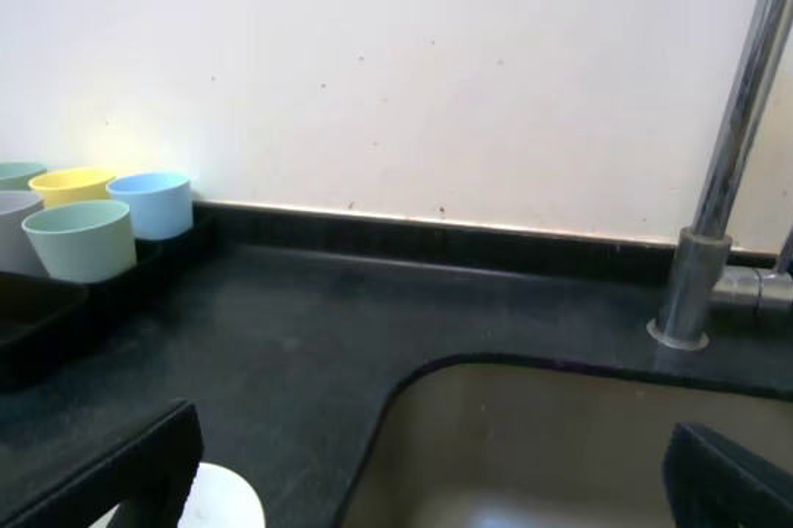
For the tap seen at column 707, row 283 to stay on its side of the gripper but get farther away, must it move left or right in the camera's view?
Answer:
right
Suppose the tap seen at column 707, row 283 is dragged straight away from the green cup seen at column 80, row 233. Which way does it move in the camera's view, left or right?
Answer:
right
In the camera view, is neither 'the gripper is left of the green cup seen at column 80, row 233' nor 'the green cup seen at column 80, row 233 is right of the gripper' false?
Answer:
no
